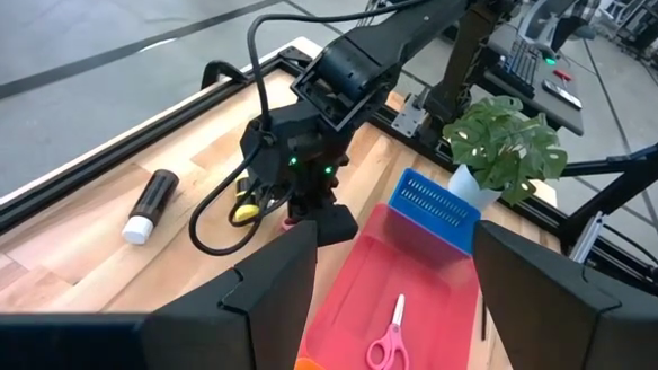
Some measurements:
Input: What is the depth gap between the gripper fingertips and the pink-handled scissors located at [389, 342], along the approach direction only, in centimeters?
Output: 26.7 cm
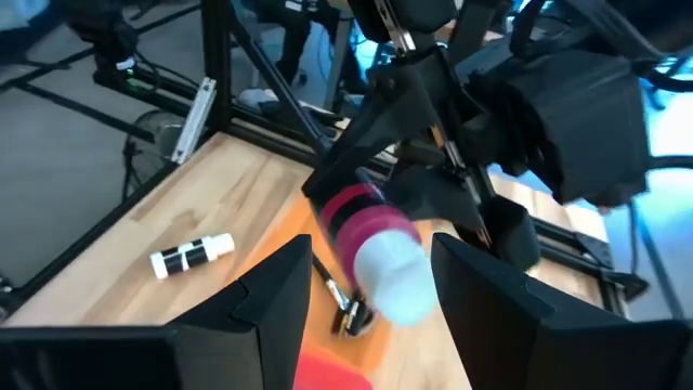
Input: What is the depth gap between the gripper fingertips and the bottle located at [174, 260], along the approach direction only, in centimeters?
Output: 28.3 cm
